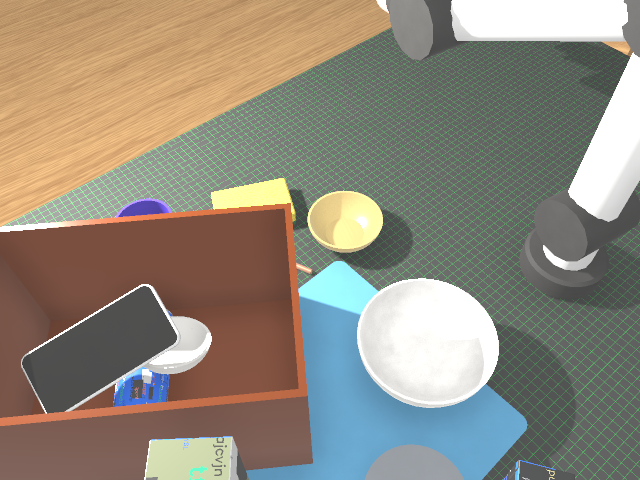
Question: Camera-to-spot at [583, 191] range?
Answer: 599 millimeters

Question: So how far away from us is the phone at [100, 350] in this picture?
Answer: 556 millimeters

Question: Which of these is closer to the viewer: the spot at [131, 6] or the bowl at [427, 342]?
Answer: the bowl at [427, 342]

